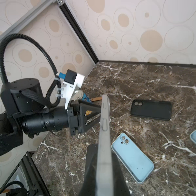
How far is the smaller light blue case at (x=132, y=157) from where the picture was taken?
38.4 centimetres

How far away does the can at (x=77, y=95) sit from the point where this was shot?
53.2 centimetres

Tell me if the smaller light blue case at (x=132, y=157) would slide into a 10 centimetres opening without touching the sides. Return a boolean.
True

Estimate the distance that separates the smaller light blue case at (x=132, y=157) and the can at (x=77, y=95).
33.9 centimetres

